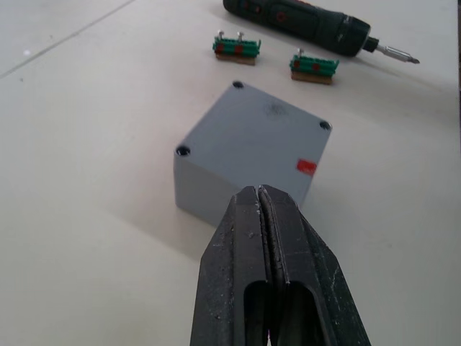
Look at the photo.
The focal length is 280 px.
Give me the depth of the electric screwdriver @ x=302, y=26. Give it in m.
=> roughly 0.312m
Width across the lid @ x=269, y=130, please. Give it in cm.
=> roughly 7.0cm
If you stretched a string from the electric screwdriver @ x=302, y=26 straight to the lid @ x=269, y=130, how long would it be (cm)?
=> roughly 20.7cm
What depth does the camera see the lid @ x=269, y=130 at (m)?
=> roughly 0.169m
